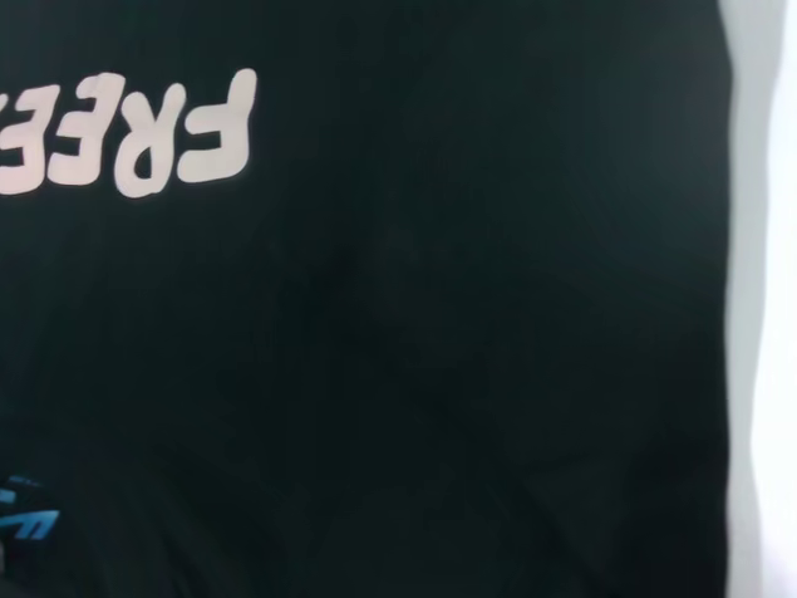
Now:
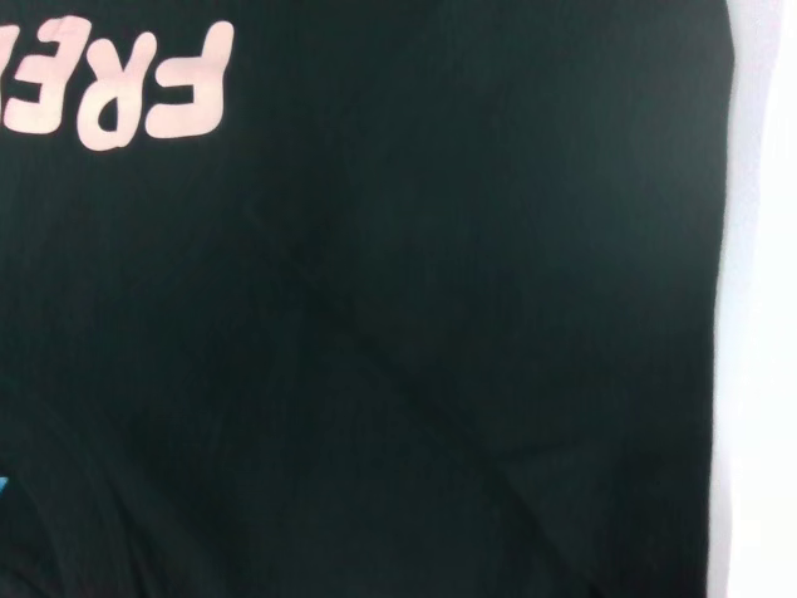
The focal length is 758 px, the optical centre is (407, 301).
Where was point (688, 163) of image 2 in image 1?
[692, 174]
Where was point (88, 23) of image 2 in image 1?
[122, 78]
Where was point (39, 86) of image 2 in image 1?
[79, 140]
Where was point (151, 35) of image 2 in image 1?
[180, 86]
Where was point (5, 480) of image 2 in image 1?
[56, 513]
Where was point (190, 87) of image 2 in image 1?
[217, 133]
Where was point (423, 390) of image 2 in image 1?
[446, 408]
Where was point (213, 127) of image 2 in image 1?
[240, 169]
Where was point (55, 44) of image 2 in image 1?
[92, 100]
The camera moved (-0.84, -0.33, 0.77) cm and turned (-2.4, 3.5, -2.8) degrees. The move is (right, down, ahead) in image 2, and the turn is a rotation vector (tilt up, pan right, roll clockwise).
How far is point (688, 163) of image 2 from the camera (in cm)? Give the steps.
Match in image 1: (692, 174)
Lens distortion: small
With the camera's turn undone = (692, 174) rotated by (2.4, -3.5, 2.8) degrees = (649, 157)
Parallax in x = 649 - 688 = -39 px
Pixels from centre = 649 - 407 = 242 px
Depth = (focal length · move right - pixels from centre · move ahead) / parallax = (758 · (-0.84) - 242 · 0.77) / (-39) = (-636.72 - 186.34) / (-39) = -823.06 / (-39) = 21.1 cm
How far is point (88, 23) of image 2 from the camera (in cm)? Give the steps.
Match in image 1: (122, 78)
Lens distortion: small
With the camera's turn undone = (122, 78) rotated by (2.4, -3.5, 2.8) degrees = (76, 21)
Parallax in x = 76 - 88 = -12 px
Pixels from centre = 76 - 407 = -331 px
Depth = (focal length · move right - pixels from centre · move ahead) / parallax = (758 · (-0.84) - (-331) · 0.77) / (-12) = (-636.72 - (-254.87)) / (-12) = -381.85 / (-12) = 31.8 cm
